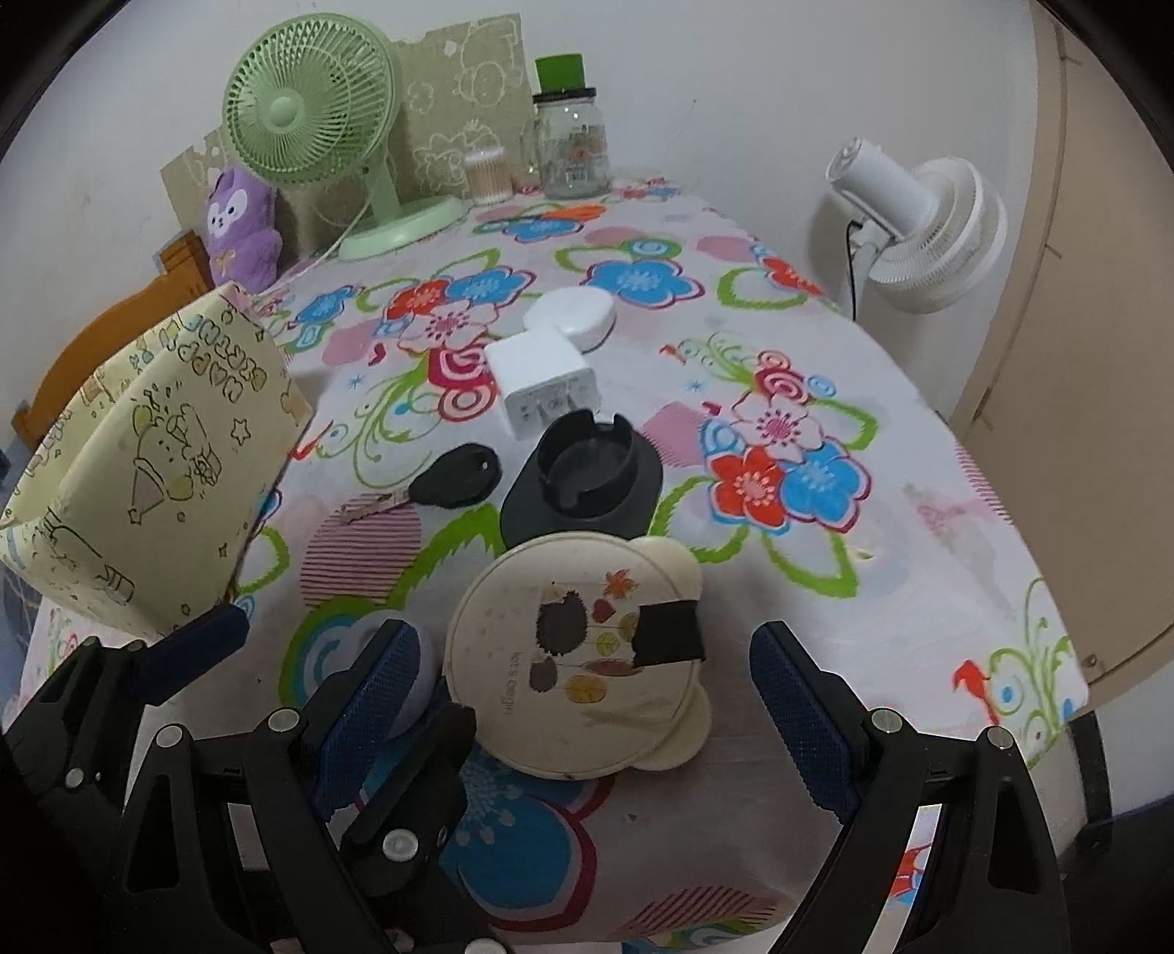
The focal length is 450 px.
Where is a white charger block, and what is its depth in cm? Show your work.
Position in the image: (544, 379)
Edges: (499, 393), (587, 363)
Apparent size = √((587 − 499)² + (393 − 363)²) = 93 px
Actual size ≈ 3.7 cm
Distance = focal length × actual size ÷ apparent size = 450 × 3.7 ÷ 93 = 17.9 cm
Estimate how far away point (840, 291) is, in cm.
70.1
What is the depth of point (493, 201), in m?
0.473
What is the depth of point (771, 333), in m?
0.223
